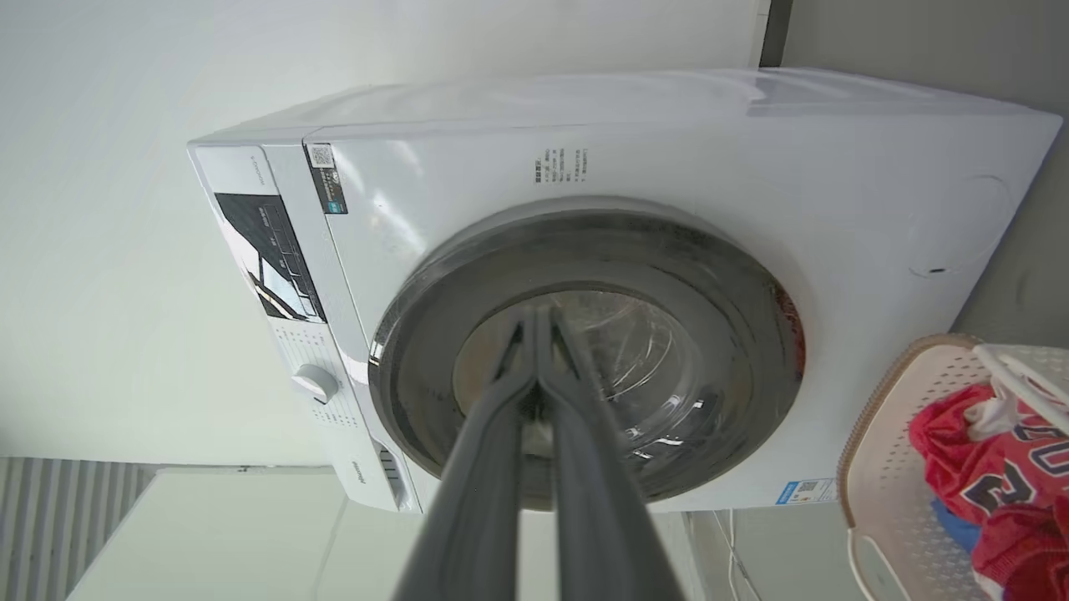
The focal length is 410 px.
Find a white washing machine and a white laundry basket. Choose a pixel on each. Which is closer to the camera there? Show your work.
White washing machine: at (752, 218), depth ≈ 39.5 cm
White laundry basket: at (885, 493), depth ≈ 49.7 cm
Depths: 39.5 < 49.7
Closer: white washing machine
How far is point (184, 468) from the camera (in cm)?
173.3
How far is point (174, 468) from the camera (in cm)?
172.0
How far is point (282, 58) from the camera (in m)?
0.85
